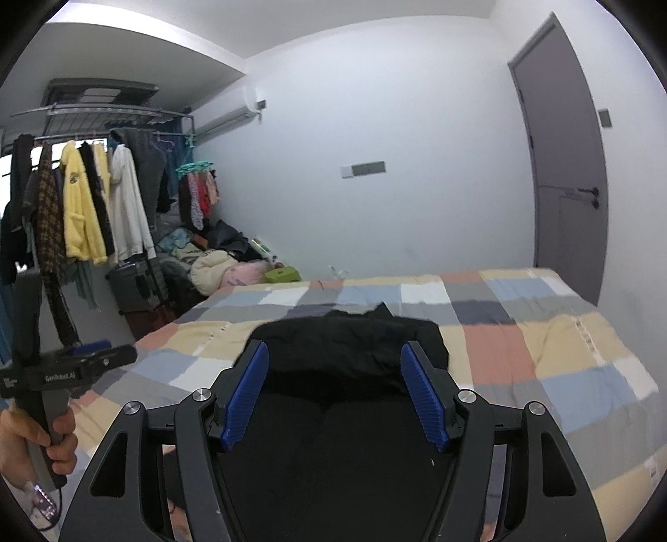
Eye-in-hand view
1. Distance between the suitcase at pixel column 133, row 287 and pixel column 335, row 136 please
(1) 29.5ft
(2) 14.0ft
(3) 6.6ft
(3) 6.6ft
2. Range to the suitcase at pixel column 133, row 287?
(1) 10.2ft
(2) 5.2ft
(2) 5.2ft
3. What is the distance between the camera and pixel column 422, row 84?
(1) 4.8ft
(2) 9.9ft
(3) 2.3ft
(1) 4.8ft
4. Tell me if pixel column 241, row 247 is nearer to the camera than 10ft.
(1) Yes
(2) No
(1) Yes
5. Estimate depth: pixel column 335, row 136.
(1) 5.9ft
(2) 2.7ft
(1) 5.9ft
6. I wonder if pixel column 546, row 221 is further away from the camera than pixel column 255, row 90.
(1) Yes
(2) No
(2) No
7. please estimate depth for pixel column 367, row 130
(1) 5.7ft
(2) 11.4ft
(1) 5.7ft
